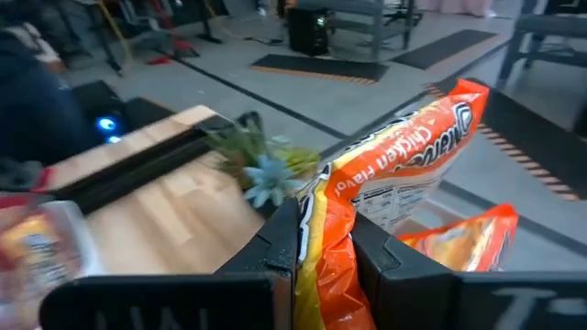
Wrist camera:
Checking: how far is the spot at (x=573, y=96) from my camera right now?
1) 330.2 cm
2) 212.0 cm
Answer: 2
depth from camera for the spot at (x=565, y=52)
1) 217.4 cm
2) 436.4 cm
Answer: 1
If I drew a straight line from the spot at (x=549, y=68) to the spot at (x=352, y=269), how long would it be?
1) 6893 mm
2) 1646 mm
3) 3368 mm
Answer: 3
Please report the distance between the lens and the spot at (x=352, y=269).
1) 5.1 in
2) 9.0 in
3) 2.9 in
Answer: 3
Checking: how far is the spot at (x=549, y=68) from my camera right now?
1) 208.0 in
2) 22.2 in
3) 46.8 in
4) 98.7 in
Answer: 4
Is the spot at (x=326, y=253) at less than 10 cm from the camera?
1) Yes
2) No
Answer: 1
